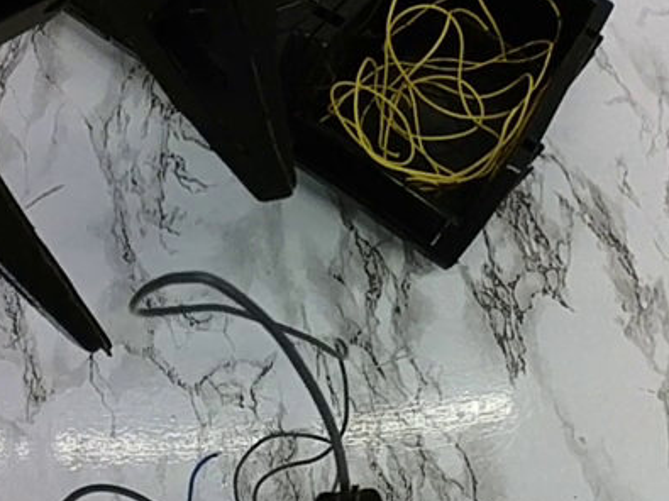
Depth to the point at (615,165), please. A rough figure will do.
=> 354 mm.
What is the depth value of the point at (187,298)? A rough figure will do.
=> 310 mm.
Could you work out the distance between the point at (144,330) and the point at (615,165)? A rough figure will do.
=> 310 mm.
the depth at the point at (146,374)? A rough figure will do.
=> 297 mm.
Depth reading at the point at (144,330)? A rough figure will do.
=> 304 mm.
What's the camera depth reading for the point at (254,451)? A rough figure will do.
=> 291 mm.
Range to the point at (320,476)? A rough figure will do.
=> 290 mm.
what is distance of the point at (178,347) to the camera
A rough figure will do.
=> 303 mm.
